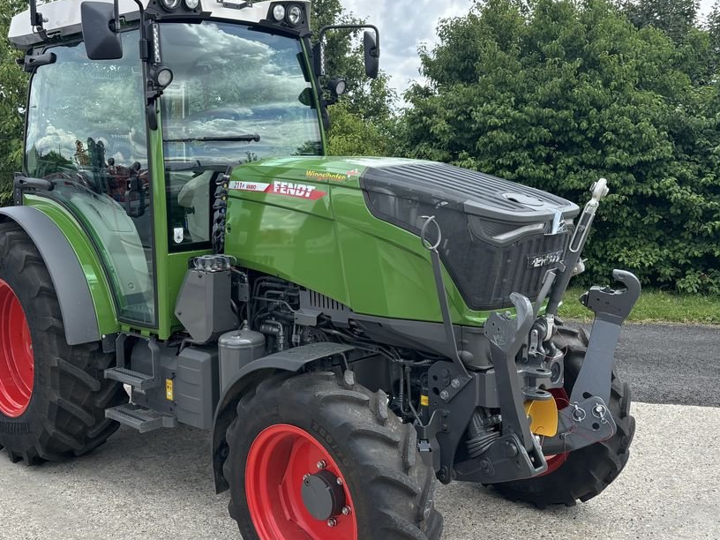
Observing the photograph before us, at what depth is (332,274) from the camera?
11.1 feet

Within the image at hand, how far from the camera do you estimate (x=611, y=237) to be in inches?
442

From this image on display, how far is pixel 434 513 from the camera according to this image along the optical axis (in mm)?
2876

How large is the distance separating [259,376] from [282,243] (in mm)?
650

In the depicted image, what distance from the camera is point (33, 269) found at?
4143 mm

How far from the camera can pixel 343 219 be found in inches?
132

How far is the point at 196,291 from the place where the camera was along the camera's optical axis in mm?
3720

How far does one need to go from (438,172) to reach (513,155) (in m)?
7.88

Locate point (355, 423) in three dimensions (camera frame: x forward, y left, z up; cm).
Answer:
(284, 2, -56)

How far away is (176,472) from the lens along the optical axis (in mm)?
4363

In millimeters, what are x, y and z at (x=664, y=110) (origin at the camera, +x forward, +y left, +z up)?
(10984, -4106, 2156)

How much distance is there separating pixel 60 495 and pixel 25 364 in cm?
104

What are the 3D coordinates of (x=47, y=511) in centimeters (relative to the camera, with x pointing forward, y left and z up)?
(383, 157, -121)

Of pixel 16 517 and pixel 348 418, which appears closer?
pixel 348 418

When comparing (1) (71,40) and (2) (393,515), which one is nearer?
(2) (393,515)

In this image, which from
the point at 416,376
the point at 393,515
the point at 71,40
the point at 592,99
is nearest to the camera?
the point at 393,515

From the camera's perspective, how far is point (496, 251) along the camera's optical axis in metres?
3.13

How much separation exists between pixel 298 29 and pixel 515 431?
98.1 inches

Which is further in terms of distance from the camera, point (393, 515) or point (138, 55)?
point (138, 55)

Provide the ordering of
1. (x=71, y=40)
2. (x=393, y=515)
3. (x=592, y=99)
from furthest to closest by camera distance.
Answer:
(x=592, y=99) > (x=71, y=40) > (x=393, y=515)

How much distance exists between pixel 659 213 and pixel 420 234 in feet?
28.9

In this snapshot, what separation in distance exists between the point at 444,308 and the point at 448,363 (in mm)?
319

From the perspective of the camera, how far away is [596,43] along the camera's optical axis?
1098 cm
